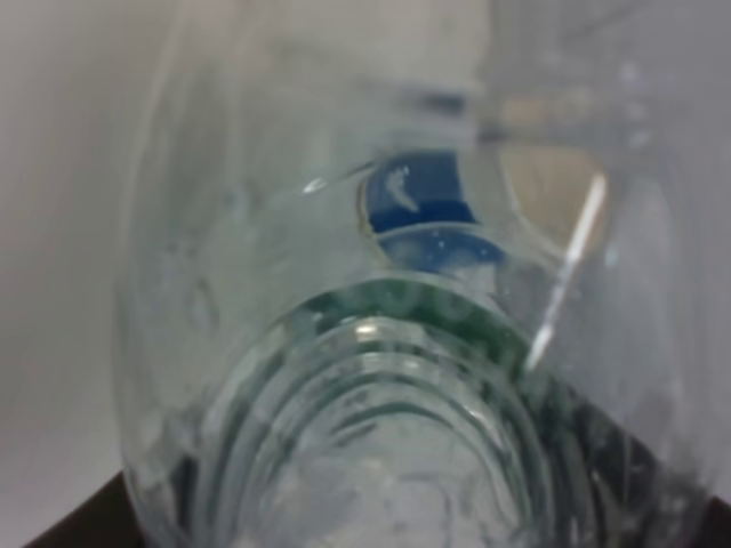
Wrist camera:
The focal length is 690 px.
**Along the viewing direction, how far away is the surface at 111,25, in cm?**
25.7 cm

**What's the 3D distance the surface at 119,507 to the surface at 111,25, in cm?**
20.6 cm

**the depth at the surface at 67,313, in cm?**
22.4 cm

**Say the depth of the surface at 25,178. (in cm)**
22.4 cm

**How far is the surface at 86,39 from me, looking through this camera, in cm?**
24.8 cm

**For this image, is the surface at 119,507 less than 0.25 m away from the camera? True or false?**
true

